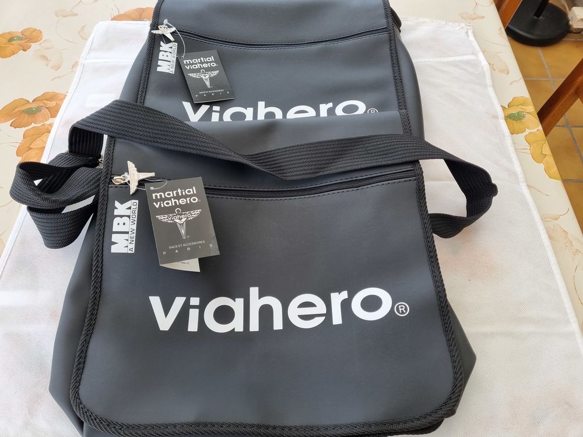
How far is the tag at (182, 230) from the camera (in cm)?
43.7
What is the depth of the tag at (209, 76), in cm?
60.0
